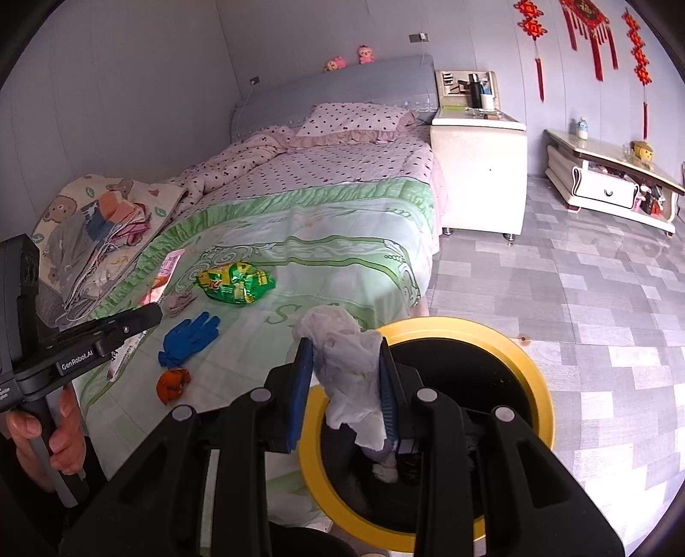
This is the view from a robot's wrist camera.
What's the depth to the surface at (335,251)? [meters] 0.525
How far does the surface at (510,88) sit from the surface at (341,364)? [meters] 2.418
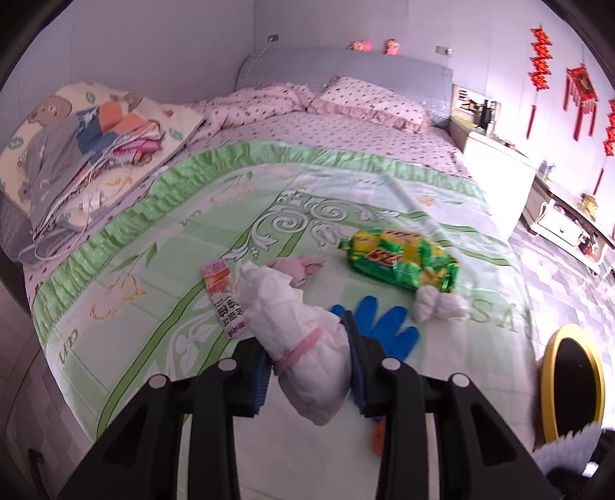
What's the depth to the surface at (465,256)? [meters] 0.366
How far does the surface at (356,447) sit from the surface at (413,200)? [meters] 0.494
